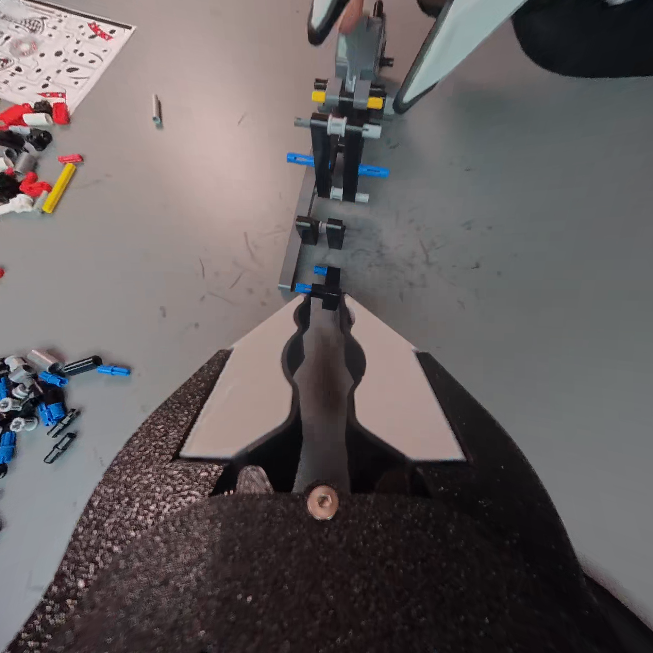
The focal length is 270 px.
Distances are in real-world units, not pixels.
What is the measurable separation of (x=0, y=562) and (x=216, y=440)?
0.579 feet

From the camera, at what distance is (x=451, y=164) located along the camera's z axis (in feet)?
0.622

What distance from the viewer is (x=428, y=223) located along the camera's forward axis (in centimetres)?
17.9

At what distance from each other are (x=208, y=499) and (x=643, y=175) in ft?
0.978

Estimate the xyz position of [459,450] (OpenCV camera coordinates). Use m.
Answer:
(0.032, 0.030, 0.065)

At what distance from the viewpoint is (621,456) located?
14.0 centimetres

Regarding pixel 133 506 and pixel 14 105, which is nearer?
pixel 133 506

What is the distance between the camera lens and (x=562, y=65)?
20.3cm

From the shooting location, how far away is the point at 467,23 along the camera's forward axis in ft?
0.282

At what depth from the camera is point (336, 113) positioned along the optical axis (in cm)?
15.8

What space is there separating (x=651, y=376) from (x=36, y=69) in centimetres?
48.2

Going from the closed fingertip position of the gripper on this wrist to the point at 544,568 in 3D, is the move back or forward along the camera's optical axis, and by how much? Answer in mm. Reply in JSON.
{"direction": "back", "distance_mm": 106}

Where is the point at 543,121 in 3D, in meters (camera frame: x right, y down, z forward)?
(0.156, -0.147, 0.196)

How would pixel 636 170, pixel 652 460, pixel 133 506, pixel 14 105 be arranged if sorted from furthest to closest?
1. pixel 14 105
2. pixel 636 170
3. pixel 652 460
4. pixel 133 506

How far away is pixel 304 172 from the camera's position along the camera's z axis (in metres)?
0.178

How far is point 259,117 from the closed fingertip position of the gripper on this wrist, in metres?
0.160

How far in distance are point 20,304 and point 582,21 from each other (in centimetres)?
42.5

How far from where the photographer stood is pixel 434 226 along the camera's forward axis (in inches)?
7.00

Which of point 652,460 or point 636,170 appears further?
point 636,170

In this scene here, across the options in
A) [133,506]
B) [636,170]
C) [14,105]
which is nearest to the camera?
[133,506]

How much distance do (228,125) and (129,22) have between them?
15.0 centimetres

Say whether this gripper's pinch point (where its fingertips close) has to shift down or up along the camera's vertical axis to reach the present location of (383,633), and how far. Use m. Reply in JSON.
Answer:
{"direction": "down", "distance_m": 0.057}

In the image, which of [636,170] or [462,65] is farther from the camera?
[462,65]

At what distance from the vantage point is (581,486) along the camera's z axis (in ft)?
0.450

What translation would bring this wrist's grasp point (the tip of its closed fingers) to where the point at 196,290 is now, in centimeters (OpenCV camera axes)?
(-8.1, -0.8, 1.9)

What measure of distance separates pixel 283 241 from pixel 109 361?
0.126m

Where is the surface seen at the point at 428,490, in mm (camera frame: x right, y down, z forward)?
(22, 35, 59)
